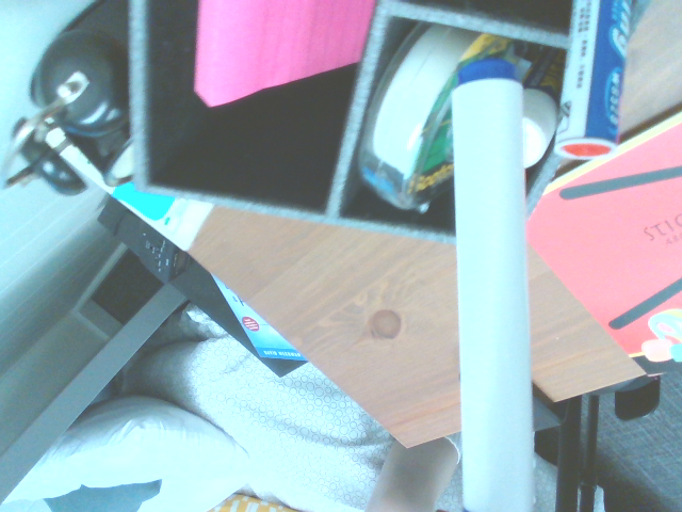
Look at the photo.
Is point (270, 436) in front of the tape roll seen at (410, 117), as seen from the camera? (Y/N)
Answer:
N
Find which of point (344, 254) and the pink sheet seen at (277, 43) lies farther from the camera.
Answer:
Looks like point (344, 254).
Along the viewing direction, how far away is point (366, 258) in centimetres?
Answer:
Close to 38.3 centimetres.
